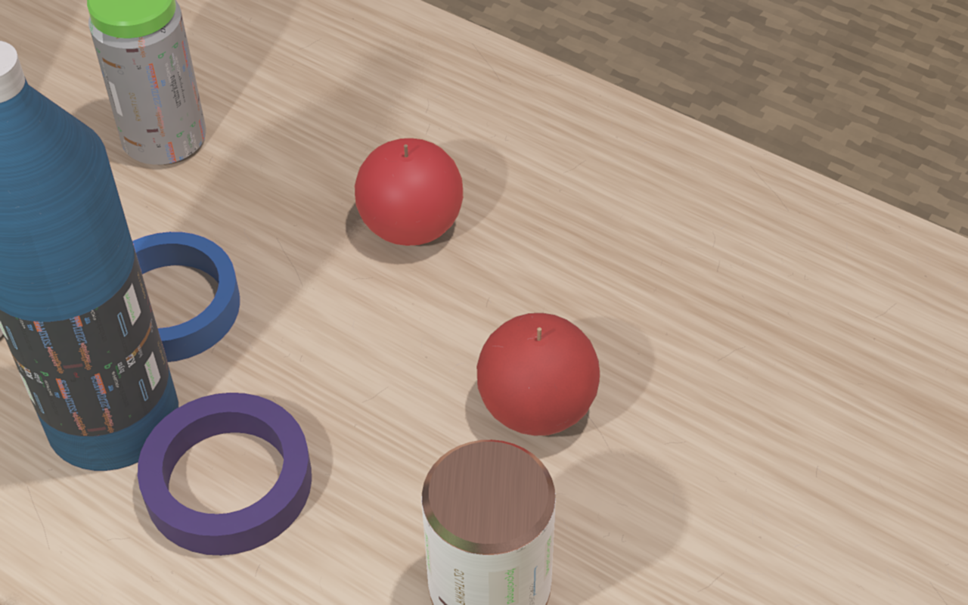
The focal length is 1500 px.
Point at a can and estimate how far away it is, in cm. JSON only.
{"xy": [488, 525], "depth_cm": 81.2}
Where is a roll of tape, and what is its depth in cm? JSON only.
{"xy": [243, 522], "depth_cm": 91.4}
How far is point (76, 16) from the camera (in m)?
1.251
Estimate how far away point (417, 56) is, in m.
1.215
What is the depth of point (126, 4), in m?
1.042
